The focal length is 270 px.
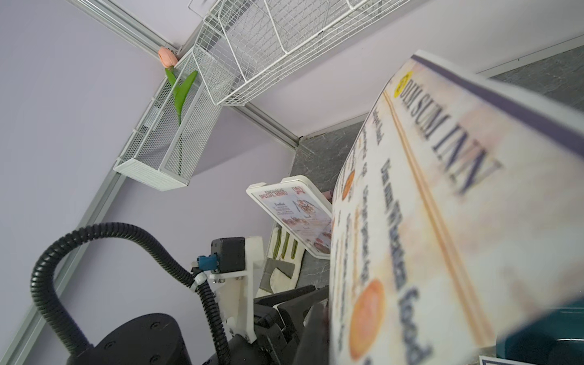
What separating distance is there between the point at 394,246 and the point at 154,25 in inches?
30.09

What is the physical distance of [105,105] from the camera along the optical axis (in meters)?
0.631

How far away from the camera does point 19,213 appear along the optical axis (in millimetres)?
536

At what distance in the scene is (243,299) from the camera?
27.0 centimetres

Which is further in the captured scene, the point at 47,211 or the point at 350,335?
the point at 47,211

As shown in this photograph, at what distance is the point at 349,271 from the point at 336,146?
65.6 cm

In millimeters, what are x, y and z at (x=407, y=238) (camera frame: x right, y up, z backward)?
(28, -13, -64)

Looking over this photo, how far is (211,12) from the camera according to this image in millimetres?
534

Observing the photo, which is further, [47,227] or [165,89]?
[165,89]

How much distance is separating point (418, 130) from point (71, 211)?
2.201 ft

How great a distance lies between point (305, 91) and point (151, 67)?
37.4cm

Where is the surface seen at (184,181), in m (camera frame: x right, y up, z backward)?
(-0.201, 0.005, -0.554)

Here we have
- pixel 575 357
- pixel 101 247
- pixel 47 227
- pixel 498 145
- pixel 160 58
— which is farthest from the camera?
pixel 160 58

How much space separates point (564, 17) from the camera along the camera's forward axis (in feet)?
1.119

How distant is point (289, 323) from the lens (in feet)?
0.881

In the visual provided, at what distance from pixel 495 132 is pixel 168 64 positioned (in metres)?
0.748

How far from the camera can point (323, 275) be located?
1.880 ft

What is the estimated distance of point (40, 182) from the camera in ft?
1.829

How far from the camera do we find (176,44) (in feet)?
2.238

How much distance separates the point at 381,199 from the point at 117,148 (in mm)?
681

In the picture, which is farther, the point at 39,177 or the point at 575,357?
the point at 39,177

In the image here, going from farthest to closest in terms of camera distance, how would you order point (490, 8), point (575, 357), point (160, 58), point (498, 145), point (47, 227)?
point (160, 58), point (47, 227), point (490, 8), point (575, 357), point (498, 145)

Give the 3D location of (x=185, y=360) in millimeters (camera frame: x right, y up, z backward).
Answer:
(-70, -113, -205)
